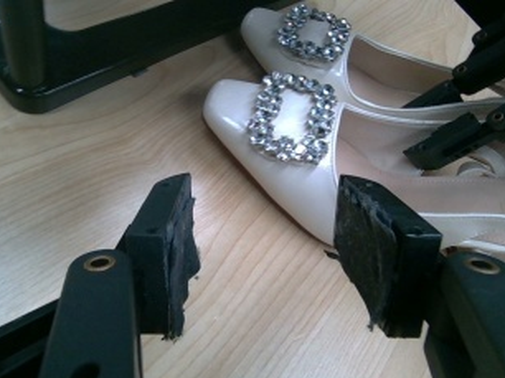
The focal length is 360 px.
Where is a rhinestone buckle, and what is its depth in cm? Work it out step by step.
Location: (302, 152)
Edges: (257, 111), (333, 127)
Span in pixels = √((333 - 257)² + (127 - 111)²) = 78 px
True span ≈ 3.9 cm
Depth = focal length · true span / span in pixels = 360 · 3.9 / 78 = 18.0 cm
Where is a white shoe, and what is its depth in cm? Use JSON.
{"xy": [500, 226], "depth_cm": 18.7}
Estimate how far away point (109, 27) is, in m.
0.20
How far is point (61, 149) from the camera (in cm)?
17.3
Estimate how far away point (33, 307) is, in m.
0.14
